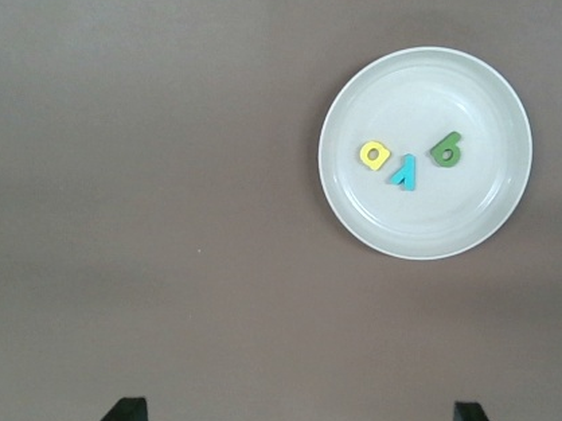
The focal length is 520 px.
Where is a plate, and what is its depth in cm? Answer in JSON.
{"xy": [421, 94], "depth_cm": 48.6}
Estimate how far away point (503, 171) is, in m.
0.494
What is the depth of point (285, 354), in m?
0.562
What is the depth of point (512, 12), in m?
0.471
